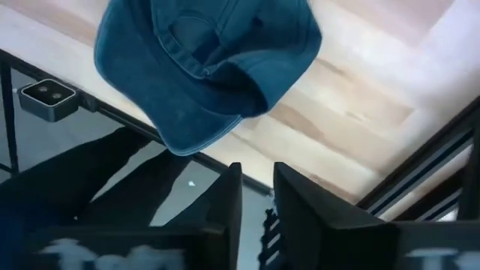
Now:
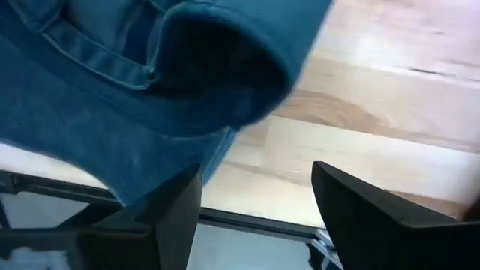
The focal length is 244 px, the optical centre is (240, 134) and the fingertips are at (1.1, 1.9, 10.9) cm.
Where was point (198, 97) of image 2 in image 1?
[227, 93]
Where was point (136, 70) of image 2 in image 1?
[197, 66]
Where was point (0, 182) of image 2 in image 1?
[88, 102]
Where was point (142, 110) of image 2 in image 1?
[194, 88]
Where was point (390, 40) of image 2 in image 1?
[337, 94]
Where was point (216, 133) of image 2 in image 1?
[232, 116]
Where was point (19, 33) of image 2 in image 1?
[147, 33]
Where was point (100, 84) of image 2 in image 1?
[174, 67]
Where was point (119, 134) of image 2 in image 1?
[176, 98]
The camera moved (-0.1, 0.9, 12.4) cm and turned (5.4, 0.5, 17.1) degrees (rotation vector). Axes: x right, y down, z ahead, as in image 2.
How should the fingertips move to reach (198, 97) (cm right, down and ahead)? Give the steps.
Match in image 1: (227, 93)
Lens distortion: small
With the camera's turn undone = (227, 93) rotated by (-5.4, -0.5, -17.1) degrees = (217, 122)
Disparity in y = 122 - 97 = 25 px
Pixels from centre = 122 - 134 = -12 px
Depth = (focal length * move down - pixels from centre * move ahead) / disparity = (244 * 0.9 - (-12) * 12.4) / 25 = (219.6 - (-148.8)) / 25 = 368.4 / 25 = 14.7 cm
Right of the camera = (x - centre x) * depth / focal length = (198 - 240) * 14.7 / 244 = -2.5 cm
Down from the camera = (y - centre y) * depth / focal length = (97 - 134) * 14.7 / 244 = -2.2 cm
From the fingertips = (right, down, depth) - fingertips = (-2.5, -2.2, 14.7) - (1.1, 1.9, 10.9) = (-3.6, -4.1, 3.8) cm
Is that point where the fingertips would close? no
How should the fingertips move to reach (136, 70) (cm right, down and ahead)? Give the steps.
Match in image 1: (197, 66)
Lens distortion: small
With the camera's turn undone = (197, 66) rotated by (-5.4, -0.5, -17.1) degrees = (181, 105)
Disparity in x = 181 - 136 = 45 px
Pixels from centre = 181 - 240 = -59 px
Depth = (focal length * move right - pixels from centre * move ahead) / disparity = (244 * (-0.1) - (-59) * 12.4) / 45 = (-24.4 - (-731.6)) / 45 = 707.2 / 45 = 15.7 cm
Right of the camera = (x - centre x) * depth / focal length = (136 - 240) * 15.7 / 244 = -6.7 cm
Down from the camera = (y - centre y) * depth / focal length = (70 - 134) * 15.7 / 244 = -4.1 cm
From the fingertips = (right, down, depth) - fingertips = (-6.7, -4.1, 15.7) - (1.1, 1.9, 10.9) = (-7.8, -6.0, 4.8) cm
Is that point where the fingertips would close? no
